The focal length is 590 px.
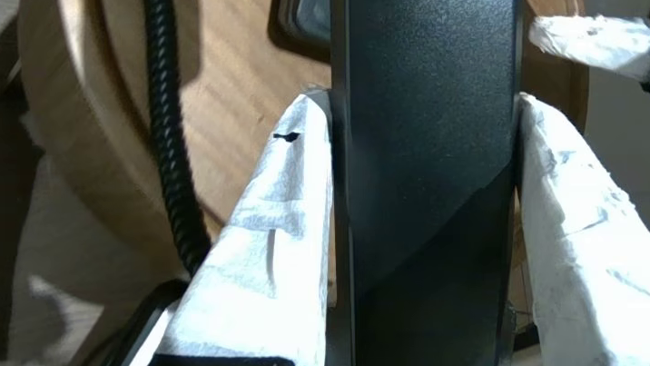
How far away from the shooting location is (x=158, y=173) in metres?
0.285

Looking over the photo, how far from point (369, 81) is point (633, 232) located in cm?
4.2

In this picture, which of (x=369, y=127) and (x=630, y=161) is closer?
(x=369, y=127)

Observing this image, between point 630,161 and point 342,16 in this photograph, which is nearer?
point 342,16

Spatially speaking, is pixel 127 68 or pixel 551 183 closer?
pixel 551 183

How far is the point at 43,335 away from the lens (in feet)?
2.685

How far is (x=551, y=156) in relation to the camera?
0.083 meters

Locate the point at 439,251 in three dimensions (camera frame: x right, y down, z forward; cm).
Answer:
(1.9, 1.1, 9.5)

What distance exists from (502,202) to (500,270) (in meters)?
0.012

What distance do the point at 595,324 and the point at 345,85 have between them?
48 millimetres

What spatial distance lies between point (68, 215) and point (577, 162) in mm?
846

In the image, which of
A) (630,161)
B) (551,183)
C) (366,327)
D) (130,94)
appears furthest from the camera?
(630,161)

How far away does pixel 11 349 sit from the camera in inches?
31.45

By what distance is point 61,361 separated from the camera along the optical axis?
0.831m

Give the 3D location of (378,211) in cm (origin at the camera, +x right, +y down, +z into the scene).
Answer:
(0.9, 0.4, 9.4)

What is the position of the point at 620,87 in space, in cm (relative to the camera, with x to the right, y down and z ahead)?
(52.1, -16.8, 99.0)

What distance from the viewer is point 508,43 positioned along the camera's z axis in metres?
0.086

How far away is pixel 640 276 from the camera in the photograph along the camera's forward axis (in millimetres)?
65

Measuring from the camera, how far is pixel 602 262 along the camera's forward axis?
6.7 centimetres

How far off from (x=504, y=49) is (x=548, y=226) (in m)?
0.028

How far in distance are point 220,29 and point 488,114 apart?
254 mm

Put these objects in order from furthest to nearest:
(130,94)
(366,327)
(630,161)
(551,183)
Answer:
(630,161) > (130,94) > (366,327) > (551,183)

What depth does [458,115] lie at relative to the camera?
8.9 cm
